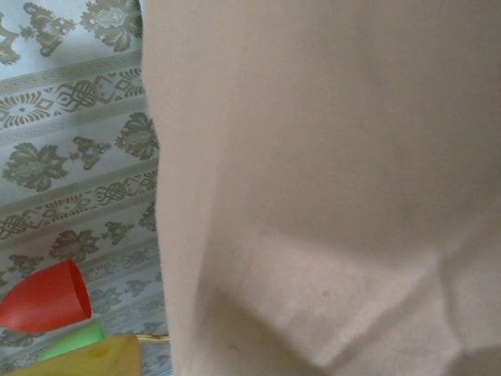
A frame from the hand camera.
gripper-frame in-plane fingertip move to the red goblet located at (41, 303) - 8.2 inches left / 8.0 inches down.
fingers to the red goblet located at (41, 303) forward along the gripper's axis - 10.7 inches.
